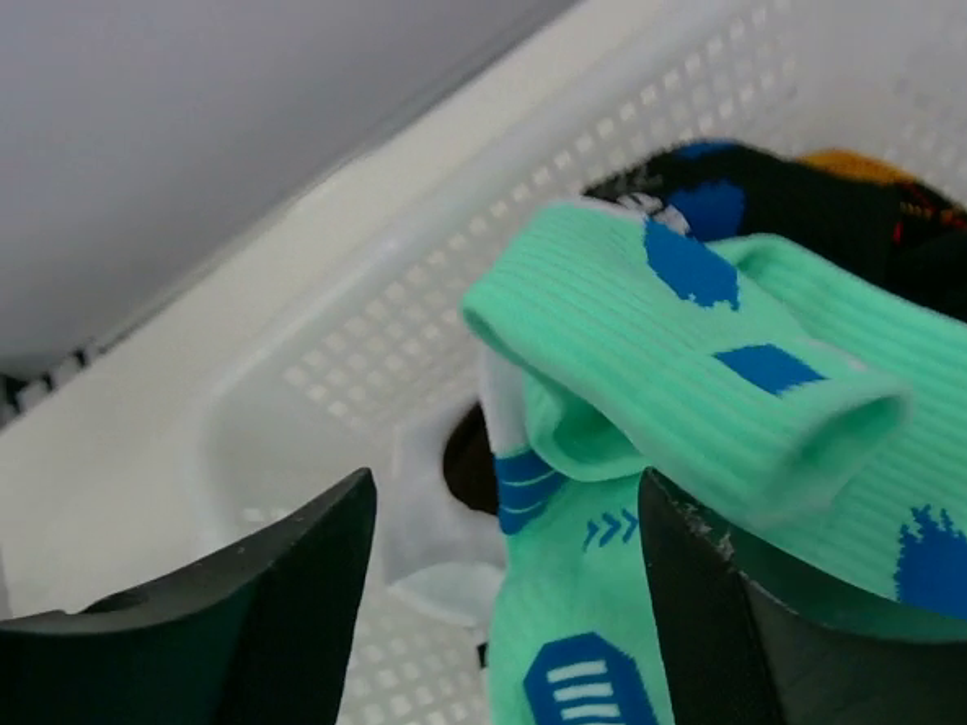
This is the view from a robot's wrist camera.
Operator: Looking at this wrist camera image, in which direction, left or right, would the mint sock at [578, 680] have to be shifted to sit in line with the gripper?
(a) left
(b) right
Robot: (a) left
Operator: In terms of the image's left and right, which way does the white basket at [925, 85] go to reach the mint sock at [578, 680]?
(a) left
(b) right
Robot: (a) left
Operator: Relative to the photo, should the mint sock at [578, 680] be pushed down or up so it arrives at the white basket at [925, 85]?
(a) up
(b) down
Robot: (a) up
